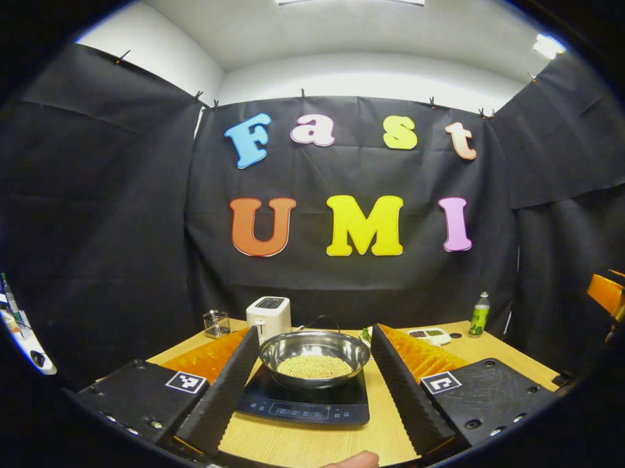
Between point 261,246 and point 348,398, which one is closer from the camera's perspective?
point 348,398

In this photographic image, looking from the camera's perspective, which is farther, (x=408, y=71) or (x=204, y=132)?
(x=408, y=71)

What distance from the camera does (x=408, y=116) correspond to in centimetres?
97.7

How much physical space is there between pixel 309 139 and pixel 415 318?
1086 mm

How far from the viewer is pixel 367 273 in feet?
3.050

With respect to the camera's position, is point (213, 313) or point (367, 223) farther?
point (367, 223)

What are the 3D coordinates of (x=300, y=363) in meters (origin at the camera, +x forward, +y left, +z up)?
(0.490, 0.034, -0.379)

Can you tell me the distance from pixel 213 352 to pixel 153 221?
3.097 feet

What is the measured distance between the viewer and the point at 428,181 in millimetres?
926

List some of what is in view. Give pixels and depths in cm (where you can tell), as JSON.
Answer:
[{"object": "black induction cooktop", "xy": [304, 403]}, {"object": "green bottle", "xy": [478, 317], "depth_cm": 56.1}, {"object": "shiny silver pot", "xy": [314, 347], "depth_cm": 53.7}, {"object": "white toaster", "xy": [269, 315], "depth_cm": 64.7}, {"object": "small black-and-white square marker", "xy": [186, 381], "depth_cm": 6.3}]

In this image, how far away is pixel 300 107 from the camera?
3.378 feet

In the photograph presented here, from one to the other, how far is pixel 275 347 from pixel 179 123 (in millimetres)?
1214

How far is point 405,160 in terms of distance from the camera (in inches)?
37.55

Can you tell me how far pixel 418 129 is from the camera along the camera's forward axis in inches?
38.00

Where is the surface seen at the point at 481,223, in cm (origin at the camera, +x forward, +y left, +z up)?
(87.0, -82.4, 5.4)

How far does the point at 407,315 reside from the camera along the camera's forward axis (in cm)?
88.7

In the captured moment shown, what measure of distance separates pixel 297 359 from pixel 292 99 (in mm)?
1344

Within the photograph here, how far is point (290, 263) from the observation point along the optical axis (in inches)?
37.97
